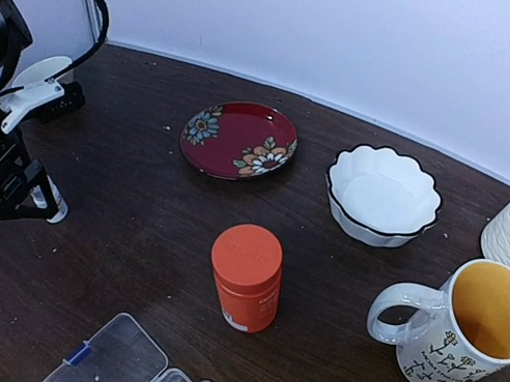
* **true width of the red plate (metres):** 0.156
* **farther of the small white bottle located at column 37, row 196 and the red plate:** red plate
